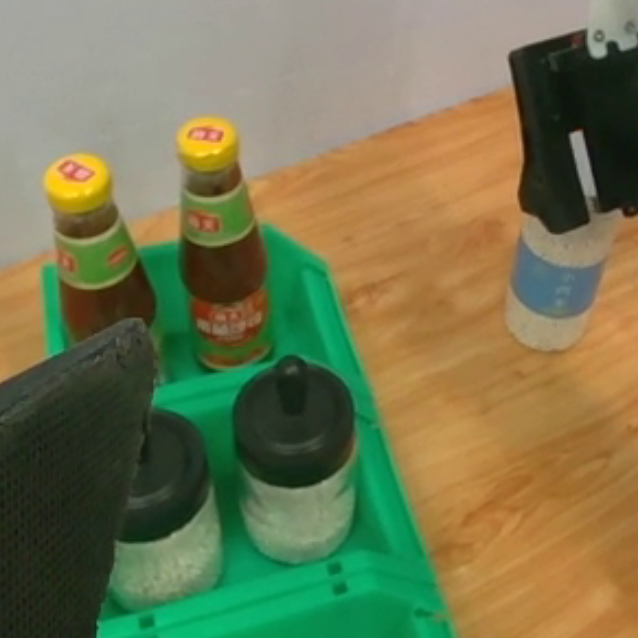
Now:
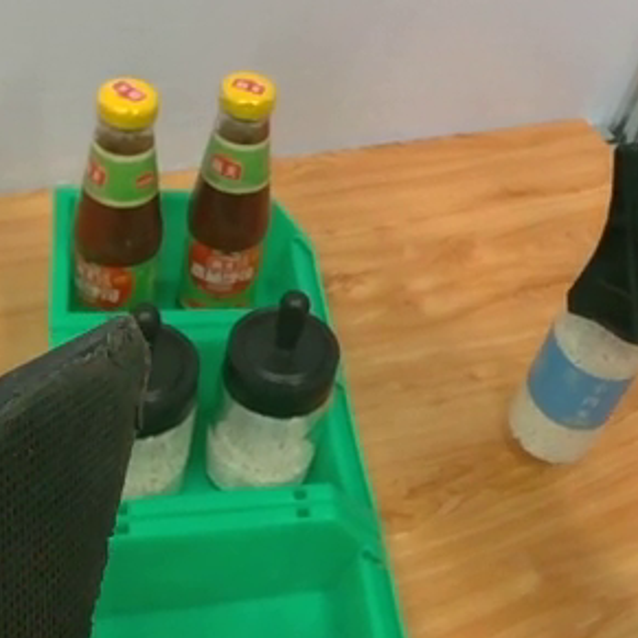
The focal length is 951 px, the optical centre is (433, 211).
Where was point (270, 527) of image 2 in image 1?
[307, 610]
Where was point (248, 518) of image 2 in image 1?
[282, 605]
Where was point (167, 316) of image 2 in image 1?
[165, 395]
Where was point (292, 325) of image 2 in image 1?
[295, 389]
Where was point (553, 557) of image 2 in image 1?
[629, 564]
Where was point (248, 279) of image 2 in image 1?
[259, 323]
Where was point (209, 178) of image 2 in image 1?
[189, 234]
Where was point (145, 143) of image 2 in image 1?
[108, 219]
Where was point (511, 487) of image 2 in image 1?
[575, 492]
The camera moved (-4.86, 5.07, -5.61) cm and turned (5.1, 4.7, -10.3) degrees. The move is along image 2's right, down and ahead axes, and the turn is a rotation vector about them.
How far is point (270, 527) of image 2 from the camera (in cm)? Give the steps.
Match in image 1: (307, 610)
Lens distortion: small
With the camera's turn undone = (307, 610) rotated by (-5.1, -4.7, 10.3) degrees = (138, 683)
Parallax in y = 683 - 527 = 156 px
Pixels from centre = 683 - 211 = 472 px
Depth = (focal length * move down - pixels from centre * move ahead) / parallax = (951 * 5.07 - 472 * (-5.61)) / 156 = (4821.57 - (-2647.92)) / 156 = 7469.49 / 156 = 47.9 cm
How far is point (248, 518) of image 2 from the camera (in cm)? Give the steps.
Match in image 1: (282, 605)
Lens distortion: small
With the camera's turn undone = (282, 605) rotated by (-5.1, -4.7, 10.3) degrees = (112, 674)
Parallax in y = 674 - 518 = 156 px
Pixels from centre = 674 - 211 = 463 px
Depth = (focal length * move down - pixels from centre * move ahead) / parallax = (951 * 5.07 - 463 * (-5.61)) / 156 = (4821.57 - (-2597.43)) / 156 = 7419 / 156 = 47.6 cm
